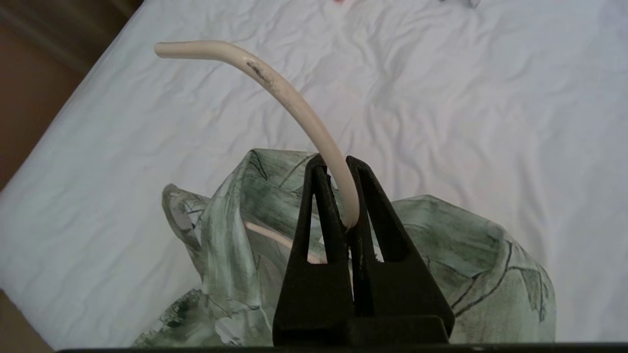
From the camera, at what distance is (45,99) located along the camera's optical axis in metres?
1.298

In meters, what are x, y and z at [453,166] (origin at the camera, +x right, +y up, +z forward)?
(0.199, 0.015, 0.452)

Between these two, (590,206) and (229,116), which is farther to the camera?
(229,116)

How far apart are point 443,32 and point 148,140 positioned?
55.7cm

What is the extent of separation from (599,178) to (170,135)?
0.655 metres

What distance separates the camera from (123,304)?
0.489m

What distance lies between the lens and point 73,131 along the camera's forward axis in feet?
2.020

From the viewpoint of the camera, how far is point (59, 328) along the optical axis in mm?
498

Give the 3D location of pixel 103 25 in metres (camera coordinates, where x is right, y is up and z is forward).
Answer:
(-0.920, 0.656, 1.349)

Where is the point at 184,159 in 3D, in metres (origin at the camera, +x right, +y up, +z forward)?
(-0.228, 0.030, 0.547)

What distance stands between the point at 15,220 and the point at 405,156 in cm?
70.5

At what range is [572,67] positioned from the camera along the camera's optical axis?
45.9 centimetres

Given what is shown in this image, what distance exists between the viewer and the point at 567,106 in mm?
439

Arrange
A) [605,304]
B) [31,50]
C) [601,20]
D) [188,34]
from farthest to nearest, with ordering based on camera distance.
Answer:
[31,50] → [188,34] → [601,20] → [605,304]

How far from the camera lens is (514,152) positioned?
0.432 meters

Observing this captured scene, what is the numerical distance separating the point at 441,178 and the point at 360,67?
236mm

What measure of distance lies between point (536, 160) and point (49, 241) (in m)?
0.789

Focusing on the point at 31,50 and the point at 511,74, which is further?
the point at 31,50

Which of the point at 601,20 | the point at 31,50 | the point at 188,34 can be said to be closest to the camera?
the point at 601,20

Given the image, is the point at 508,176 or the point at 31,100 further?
the point at 31,100

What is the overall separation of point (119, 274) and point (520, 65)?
2.348 ft

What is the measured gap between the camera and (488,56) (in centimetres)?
49.7

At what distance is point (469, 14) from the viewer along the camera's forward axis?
533mm
